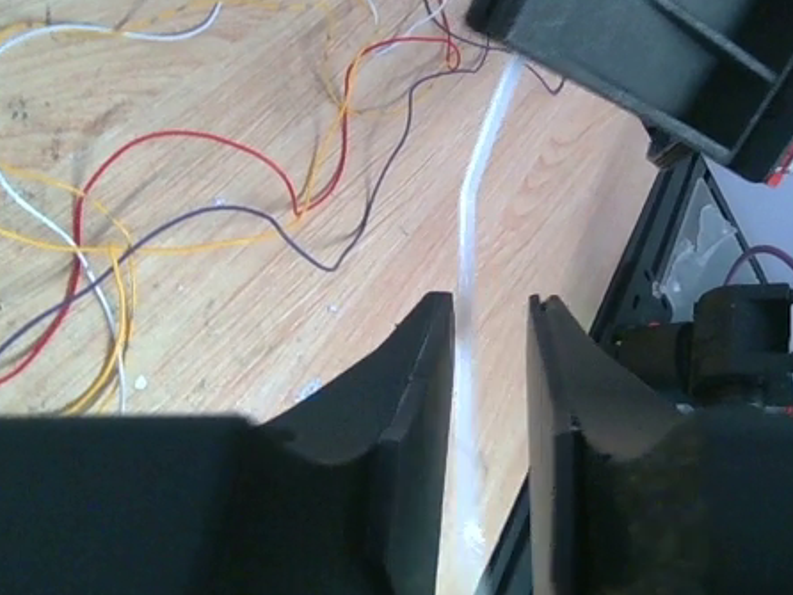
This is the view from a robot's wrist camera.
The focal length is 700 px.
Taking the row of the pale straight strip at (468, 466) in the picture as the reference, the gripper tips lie above it.
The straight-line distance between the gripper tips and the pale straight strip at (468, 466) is 312 mm.
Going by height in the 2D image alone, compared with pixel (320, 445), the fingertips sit higher.
